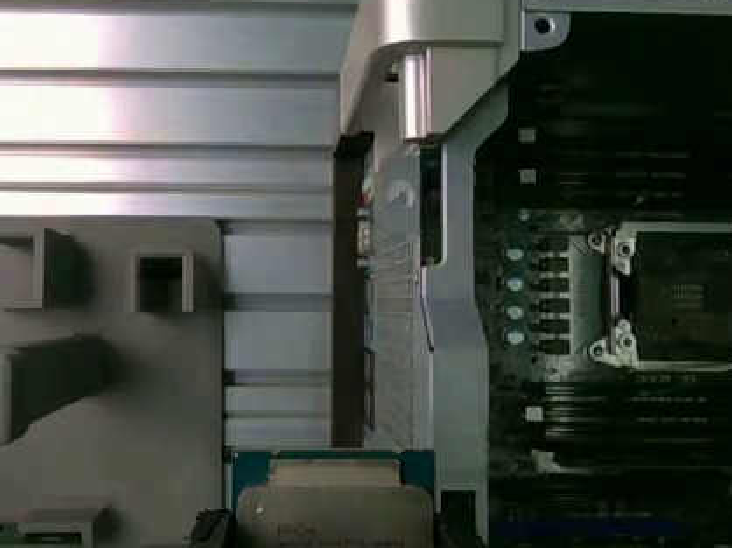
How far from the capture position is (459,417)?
0.655 feet

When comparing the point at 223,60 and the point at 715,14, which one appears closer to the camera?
the point at 715,14

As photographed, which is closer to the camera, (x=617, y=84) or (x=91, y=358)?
(x=617, y=84)

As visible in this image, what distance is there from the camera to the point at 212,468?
1.151ft

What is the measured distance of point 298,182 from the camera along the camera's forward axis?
1.200 feet

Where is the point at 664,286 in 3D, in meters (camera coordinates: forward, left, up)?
(0.369, -0.151, -0.006)

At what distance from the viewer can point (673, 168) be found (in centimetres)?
37.2

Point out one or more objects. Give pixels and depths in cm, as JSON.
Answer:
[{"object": "square metal-framed motherboard socket", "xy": [689, 295], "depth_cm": 37.0}]

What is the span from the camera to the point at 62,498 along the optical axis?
1.112ft

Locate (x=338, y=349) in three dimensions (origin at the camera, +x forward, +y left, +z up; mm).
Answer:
(347, 14, -37)

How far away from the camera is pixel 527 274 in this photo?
0.36m

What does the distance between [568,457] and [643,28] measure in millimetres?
213

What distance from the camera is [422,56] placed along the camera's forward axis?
209mm

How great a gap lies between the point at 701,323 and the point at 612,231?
0.212 feet

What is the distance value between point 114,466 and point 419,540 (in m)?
0.24

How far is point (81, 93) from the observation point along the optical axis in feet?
1.16

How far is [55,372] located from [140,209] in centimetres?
11.6
